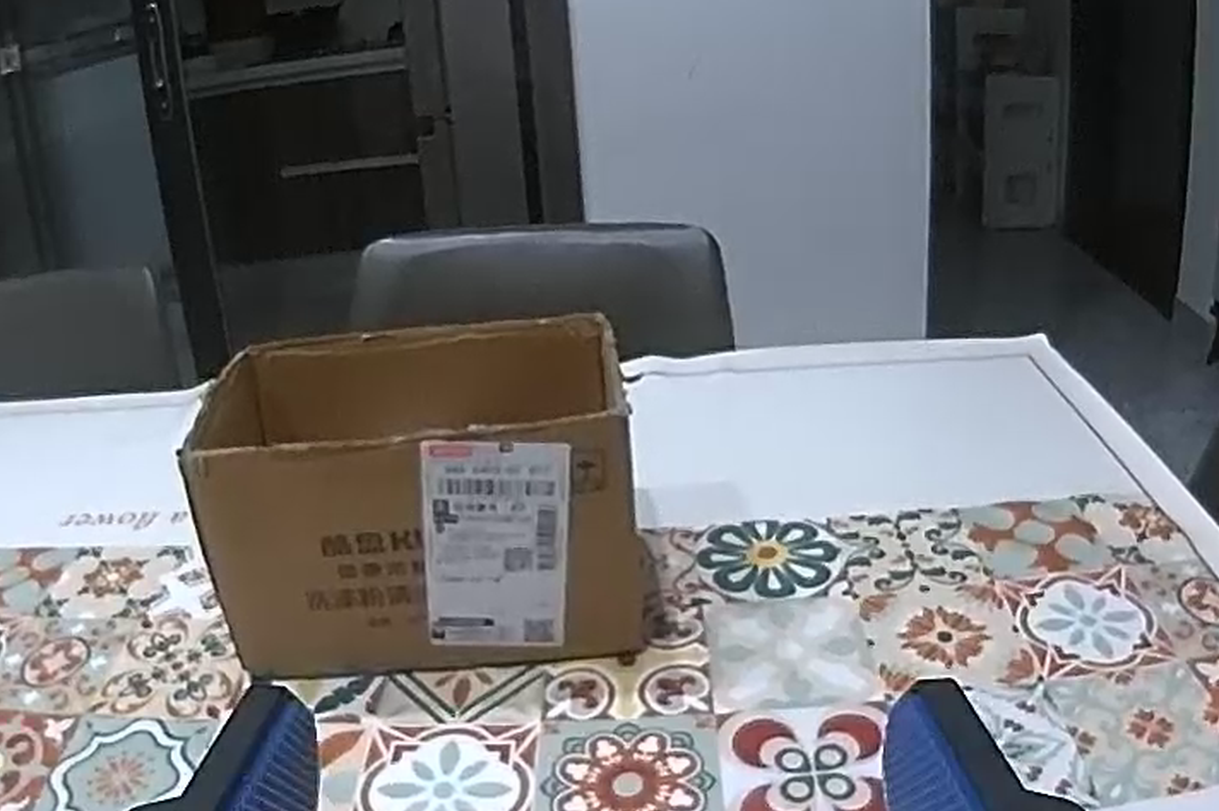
1. Depth to the box at pixel [396, 495], please. Report lengths in inches. Leave out the unit.
20.7
2. From this vantage point, how far off is the patterned tile-print runner? Report lengths in inches. Leave out the unit.
22.7
3. Determine the physical width of the box at pixel [396, 495]. Report lengths in inches. Leave out the unit.
9.1
